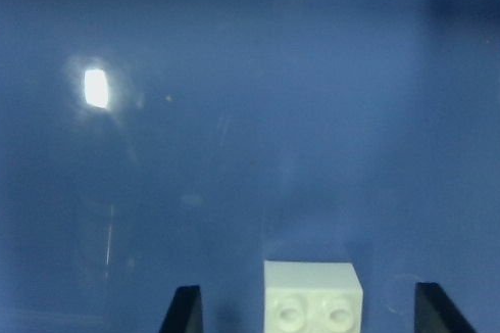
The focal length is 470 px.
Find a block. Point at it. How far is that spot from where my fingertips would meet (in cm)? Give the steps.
Where the fingertips would meet: pixel (305, 305), depth ≈ 16.0 cm
Block: pixel (312, 299), depth ≈ 15.5 cm
Ahead = object depth − fingertip depth = 15.5 − 16.0 = -0.5 cm
Right of the fingertips ≈ 0.2 cm
Down from the fingertips ≈ -0.4 cm
Total distance = √(ahead² + right² + down²) = √((-0.5)² + 0.2² + (-0.4)²) = 0.7 cm
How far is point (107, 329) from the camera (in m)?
0.177
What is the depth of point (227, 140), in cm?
16.3
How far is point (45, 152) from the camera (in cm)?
16.3
